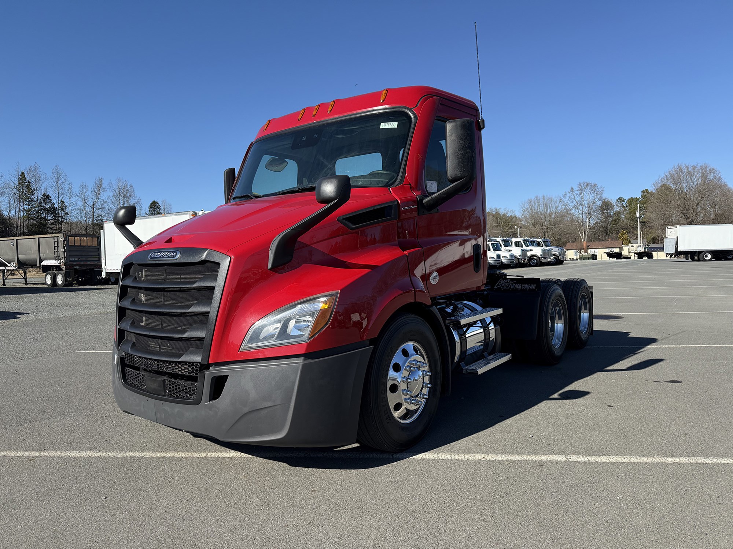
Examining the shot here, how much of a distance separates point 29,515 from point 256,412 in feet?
4.47

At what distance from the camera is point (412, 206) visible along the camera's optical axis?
4.32 meters

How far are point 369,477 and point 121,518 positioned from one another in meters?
1.45

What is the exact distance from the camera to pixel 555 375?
617cm

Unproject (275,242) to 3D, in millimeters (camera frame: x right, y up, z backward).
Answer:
(-564, 202, -3391)

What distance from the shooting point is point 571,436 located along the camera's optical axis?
13.5 feet

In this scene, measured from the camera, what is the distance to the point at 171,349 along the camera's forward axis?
3521mm

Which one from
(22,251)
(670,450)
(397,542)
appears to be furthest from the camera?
(22,251)

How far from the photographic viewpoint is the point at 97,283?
103 feet

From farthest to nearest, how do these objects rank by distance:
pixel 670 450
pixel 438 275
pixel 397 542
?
1. pixel 438 275
2. pixel 670 450
3. pixel 397 542

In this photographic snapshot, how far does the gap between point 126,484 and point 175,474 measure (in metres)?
0.30

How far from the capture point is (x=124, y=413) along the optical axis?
511 cm

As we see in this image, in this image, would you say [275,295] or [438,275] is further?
[438,275]

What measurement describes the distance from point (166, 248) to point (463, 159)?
2.32 m

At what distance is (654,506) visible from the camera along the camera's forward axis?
2963mm

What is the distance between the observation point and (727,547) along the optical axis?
2.54m

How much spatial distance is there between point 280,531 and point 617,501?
186 cm

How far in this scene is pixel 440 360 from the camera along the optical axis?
4324 mm

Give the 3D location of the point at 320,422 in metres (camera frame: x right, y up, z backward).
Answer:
(-0.28, -0.89, -3.29)

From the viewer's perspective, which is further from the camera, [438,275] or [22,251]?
[22,251]

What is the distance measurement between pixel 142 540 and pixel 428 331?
2282 millimetres

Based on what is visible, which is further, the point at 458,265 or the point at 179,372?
the point at 458,265

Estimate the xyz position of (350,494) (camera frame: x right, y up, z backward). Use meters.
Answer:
(-0.09, -1.31, -3.24)
